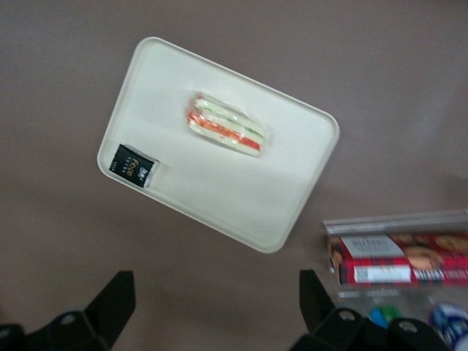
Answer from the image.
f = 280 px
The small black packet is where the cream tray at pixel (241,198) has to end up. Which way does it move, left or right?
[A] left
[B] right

A

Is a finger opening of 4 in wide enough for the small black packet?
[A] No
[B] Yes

B

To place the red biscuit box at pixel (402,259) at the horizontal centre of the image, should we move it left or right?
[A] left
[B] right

A

